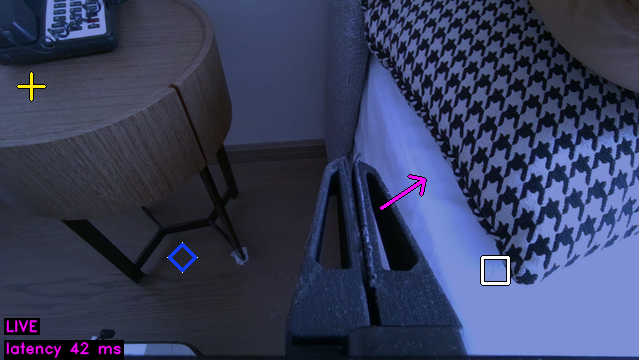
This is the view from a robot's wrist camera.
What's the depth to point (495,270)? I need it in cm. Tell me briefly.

Roughly 23.9 centimeters.

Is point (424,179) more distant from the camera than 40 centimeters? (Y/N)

N

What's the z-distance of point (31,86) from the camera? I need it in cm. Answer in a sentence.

I'd say 38.5 centimeters.

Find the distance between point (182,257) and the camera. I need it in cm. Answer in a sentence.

The depth is 84.0 centimeters.

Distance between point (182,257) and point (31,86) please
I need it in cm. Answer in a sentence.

I'd say 55.5 centimeters.

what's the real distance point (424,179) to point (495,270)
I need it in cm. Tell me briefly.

roughly 9.1 centimeters

